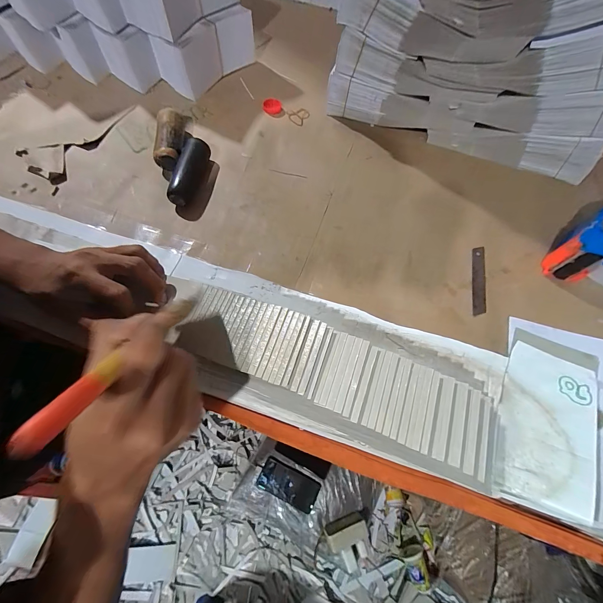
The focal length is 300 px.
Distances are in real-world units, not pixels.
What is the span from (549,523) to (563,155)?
48.2cm

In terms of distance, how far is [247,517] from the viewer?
844 millimetres

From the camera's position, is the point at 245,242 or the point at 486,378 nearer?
the point at 486,378

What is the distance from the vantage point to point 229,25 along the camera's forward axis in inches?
20.28

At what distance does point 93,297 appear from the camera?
306mm

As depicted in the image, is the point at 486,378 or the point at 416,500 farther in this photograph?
the point at 416,500

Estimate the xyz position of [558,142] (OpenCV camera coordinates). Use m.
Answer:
(0.372, -0.230, 0.440)

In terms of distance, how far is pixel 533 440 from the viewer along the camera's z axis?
30.4 cm

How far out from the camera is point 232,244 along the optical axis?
15.87 inches

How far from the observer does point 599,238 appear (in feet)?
1.15

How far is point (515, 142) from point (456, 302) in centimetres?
29.4

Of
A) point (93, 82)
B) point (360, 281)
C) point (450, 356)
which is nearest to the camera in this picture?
point (450, 356)

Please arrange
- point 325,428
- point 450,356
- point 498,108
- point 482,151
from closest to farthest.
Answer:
point 325,428, point 450,356, point 498,108, point 482,151

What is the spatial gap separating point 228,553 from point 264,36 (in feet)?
4.16

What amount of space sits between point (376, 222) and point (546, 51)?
0.910ft

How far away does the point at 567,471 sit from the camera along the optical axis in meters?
0.28

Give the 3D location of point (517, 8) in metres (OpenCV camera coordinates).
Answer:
(0.247, -0.335, 0.347)

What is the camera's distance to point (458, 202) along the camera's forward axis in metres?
0.43

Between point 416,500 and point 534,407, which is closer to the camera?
point 534,407

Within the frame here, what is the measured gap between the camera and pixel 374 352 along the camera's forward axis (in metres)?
0.30

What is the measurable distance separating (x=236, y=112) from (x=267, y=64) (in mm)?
148

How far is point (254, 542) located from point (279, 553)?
75 mm

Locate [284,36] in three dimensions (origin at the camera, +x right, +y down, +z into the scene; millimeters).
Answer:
(-34, -546, 625)
